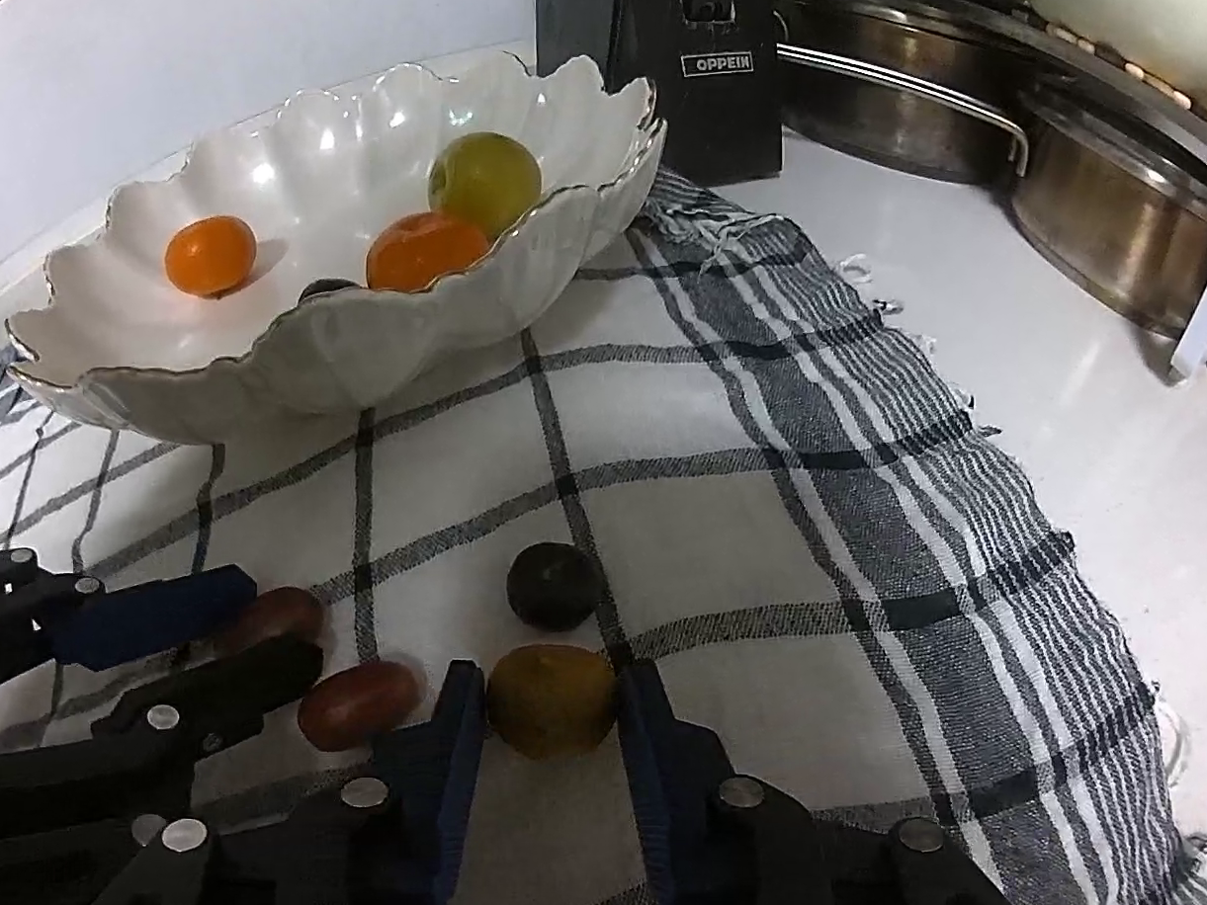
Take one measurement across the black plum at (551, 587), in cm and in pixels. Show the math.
Real size ≈ 2.3 cm
Edge pixels: (506, 587), (603, 587)
Size in the image = 603 − 506 = 97 px
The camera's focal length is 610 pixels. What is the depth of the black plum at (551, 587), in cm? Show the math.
Depth = focal length × real size / size in the image = 610 × 2.3 / 97 = 14.5 cm
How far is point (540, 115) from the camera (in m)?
0.256
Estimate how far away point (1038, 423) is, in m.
0.167
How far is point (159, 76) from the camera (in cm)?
25.8
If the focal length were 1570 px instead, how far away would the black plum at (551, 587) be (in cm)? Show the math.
Depth = focal length × real size / size in the image = 1570 × 2.3 / 97 = 37.2 cm
